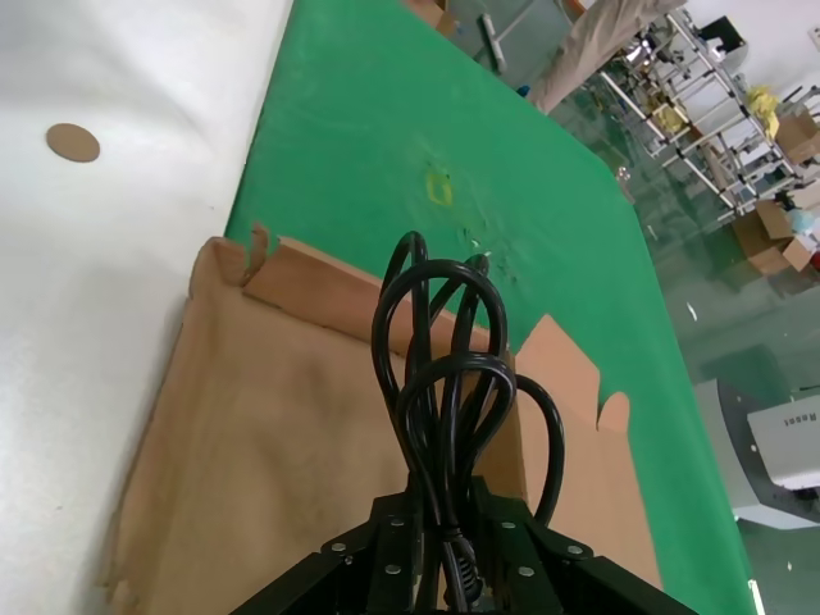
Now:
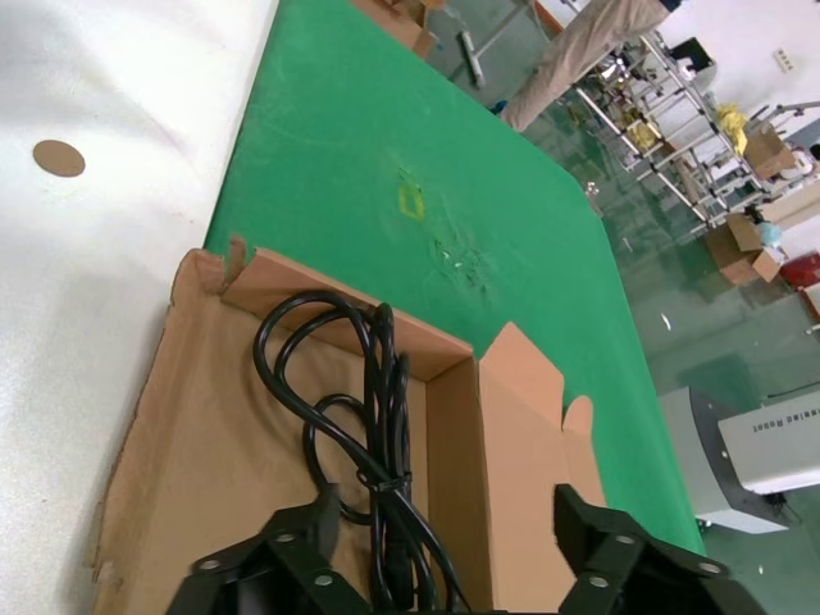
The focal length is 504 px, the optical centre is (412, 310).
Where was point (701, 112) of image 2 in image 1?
[731, 94]
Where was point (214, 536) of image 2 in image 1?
[237, 544]
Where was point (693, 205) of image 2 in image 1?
[721, 192]
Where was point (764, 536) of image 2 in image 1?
[794, 532]
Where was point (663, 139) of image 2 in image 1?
[690, 123]
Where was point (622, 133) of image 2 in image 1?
[647, 118]
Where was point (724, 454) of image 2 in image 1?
[753, 448]
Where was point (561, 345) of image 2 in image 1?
[595, 338]
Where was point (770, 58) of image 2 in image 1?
[806, 36]
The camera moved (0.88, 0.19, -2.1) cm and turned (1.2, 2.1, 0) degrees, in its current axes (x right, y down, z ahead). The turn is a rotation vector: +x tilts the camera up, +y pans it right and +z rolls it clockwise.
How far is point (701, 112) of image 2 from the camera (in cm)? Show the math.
In image 1: (731, 94)
Lens distortion: small
Without the rotation = (731, 94) rotated by (-1.2, -2.1, 0) degrees = (703, 111)
Parallax in x = 703 - 701 = 2 px, too small to triangulate
Depth by eye ≈ 372.7 cm
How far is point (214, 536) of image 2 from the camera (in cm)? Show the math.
In image 1: (237, 544)
Lens distortion: small
Without the rotation = (237, 544) rotated by (-1.2, -2.1, 0) degrees = (214, 560)
Parallax in y = 560 - 536 = 24 px
Pixels from centre = 560 - 310 = 250 px
Depth = (focal length × move down - pixels from centre × move ahead) / parallax = (504 × 0.19 - 250 × (-2.1)) / 24 = (95.76 - (-525)) / 24 = 620.76 / 24 = 25.9 cm
